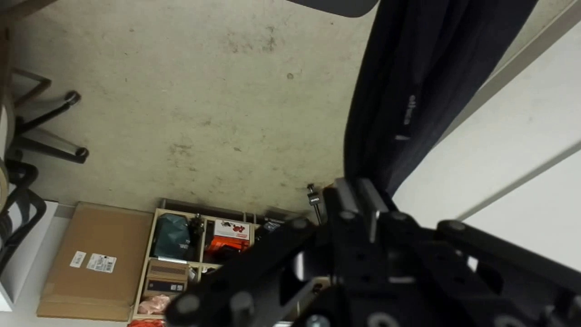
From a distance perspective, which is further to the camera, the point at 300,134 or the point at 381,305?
the point at 300,134

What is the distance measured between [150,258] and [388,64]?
242.3 cm

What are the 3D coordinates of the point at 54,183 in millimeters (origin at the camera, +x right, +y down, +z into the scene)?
(-1580, 133, 2239)

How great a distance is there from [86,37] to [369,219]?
65.21 inches

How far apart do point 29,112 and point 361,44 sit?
1708mm

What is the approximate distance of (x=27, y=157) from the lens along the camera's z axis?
2020mm

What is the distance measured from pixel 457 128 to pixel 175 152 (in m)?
1.674

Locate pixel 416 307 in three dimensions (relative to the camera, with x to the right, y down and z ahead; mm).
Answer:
(33, 37, 87)

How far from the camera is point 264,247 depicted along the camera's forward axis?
0.354 ft

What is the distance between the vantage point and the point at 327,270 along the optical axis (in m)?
0.124

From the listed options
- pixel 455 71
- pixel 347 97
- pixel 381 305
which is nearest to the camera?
pixel 381 305

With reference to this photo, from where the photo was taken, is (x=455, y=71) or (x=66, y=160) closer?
(x=455, y=71)

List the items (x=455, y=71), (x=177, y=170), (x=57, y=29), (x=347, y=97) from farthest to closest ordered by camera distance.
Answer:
1. (x=177, y=170)
2. (x=347, y=97)
3. (x=57, y=29)
4. (x=455, y=71)

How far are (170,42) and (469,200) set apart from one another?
5.307 feet

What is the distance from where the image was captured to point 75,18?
1.350m

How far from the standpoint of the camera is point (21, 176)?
5.046 feet

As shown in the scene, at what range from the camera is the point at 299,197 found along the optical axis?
2646 millimetres

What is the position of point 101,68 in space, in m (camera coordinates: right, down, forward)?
(-0.874, -0.440, 1.549)

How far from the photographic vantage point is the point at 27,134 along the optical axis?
183.5 cm

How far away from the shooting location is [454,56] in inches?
5.85

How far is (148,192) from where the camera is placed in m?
2.421

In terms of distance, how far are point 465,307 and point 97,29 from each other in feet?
5.497

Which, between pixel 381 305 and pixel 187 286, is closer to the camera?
pixel 381 305
